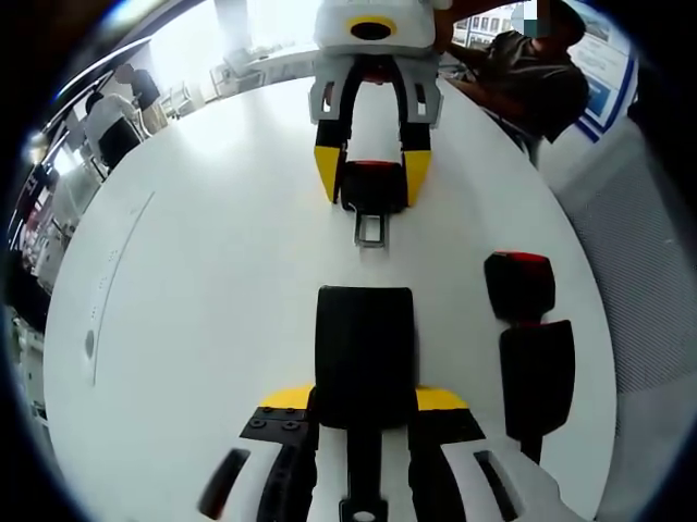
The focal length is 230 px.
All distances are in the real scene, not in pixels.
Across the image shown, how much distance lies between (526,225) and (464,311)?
0.123m

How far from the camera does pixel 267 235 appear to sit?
168 millimetres

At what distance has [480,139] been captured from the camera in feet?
0.827

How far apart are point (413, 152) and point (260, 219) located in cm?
13.3

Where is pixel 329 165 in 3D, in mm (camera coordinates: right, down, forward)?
(-24, -87, 164)

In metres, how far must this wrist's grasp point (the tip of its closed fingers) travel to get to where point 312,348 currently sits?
0.039

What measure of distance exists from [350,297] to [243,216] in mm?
132

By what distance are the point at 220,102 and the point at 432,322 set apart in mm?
673

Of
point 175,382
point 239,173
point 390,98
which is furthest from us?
point 390,98

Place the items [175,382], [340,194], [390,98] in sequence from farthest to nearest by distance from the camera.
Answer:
[390,98] → [340,194] → [175,382]

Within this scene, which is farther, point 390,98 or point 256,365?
point 390,98

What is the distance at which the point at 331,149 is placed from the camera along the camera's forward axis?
0.156 m

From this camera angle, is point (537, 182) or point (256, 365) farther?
point (537, 182)

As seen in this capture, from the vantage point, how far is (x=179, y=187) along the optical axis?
211mm

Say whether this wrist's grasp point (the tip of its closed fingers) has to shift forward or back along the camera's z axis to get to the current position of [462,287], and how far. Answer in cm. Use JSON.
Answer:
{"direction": "forward", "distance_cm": 3.2}

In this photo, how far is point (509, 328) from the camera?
0.120 meters

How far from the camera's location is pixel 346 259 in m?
0.158

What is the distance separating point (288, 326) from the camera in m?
0.136

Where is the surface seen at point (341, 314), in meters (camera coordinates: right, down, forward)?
(-0.009, 0.018, 0.110)

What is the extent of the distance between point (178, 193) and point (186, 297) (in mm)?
161

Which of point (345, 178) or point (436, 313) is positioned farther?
point (345, 178)

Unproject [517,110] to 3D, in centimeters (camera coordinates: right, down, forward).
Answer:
(55.8, -59.2, 50.7)

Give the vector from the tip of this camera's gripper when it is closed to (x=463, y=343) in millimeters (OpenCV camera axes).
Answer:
(61, -17, 15)

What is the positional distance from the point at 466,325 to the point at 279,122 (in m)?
0.344

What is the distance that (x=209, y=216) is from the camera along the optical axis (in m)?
0.181

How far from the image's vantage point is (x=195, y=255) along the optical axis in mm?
162

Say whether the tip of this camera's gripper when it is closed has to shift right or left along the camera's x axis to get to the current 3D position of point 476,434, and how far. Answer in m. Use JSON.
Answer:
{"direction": "right", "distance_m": 0.037}
